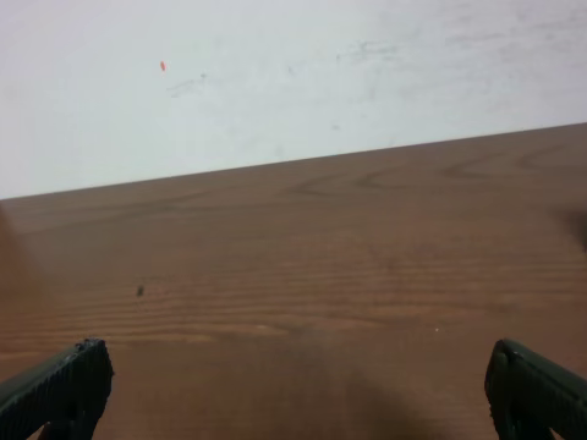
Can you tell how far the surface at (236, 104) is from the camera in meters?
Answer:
around 0.568 m
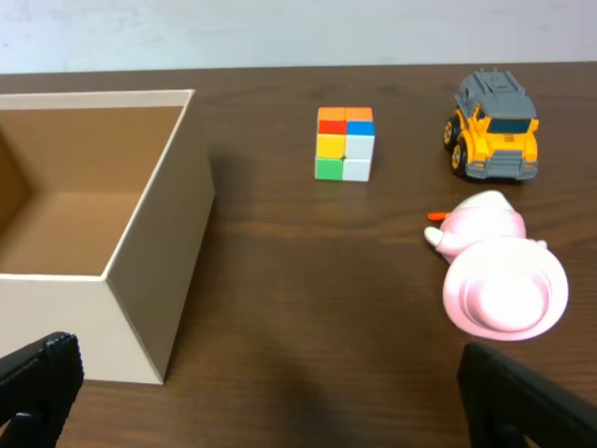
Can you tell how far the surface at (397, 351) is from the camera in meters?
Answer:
around 0.254 m
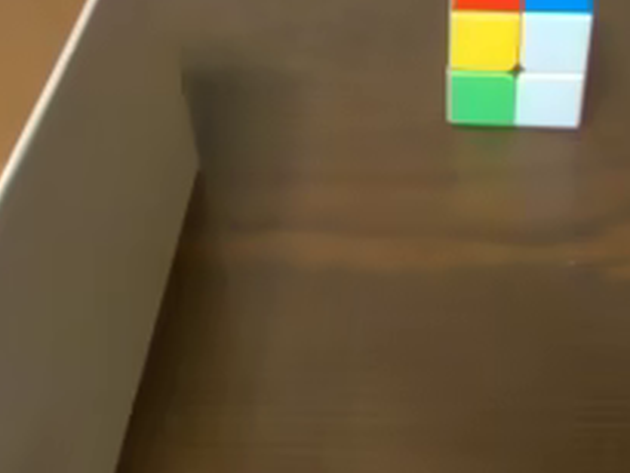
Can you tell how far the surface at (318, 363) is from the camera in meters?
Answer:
around 0.298 m
